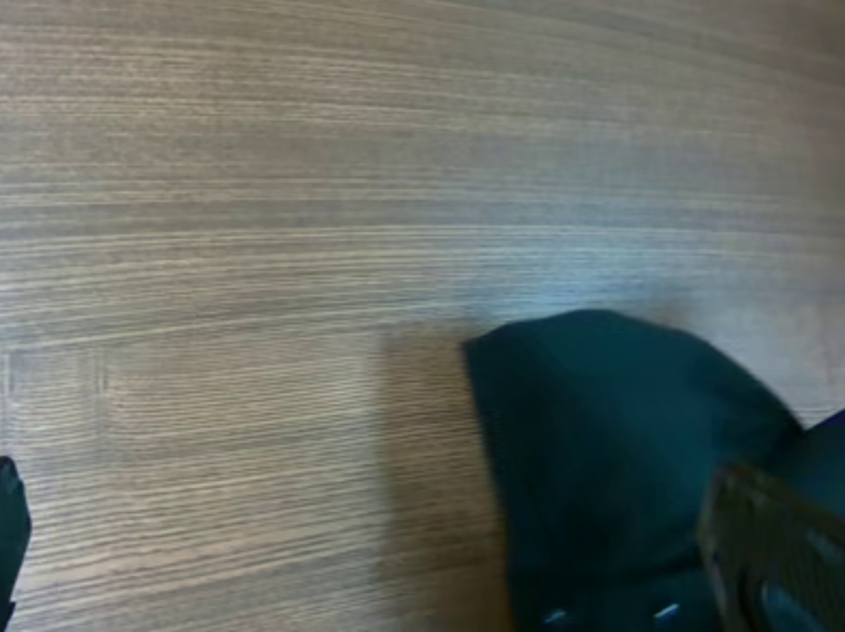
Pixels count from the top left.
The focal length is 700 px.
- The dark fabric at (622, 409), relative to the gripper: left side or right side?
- right
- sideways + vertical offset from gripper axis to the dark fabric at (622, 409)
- right by 0.114 meters / down by 0.132 meters
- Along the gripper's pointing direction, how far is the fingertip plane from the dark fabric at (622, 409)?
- 0.179 meters
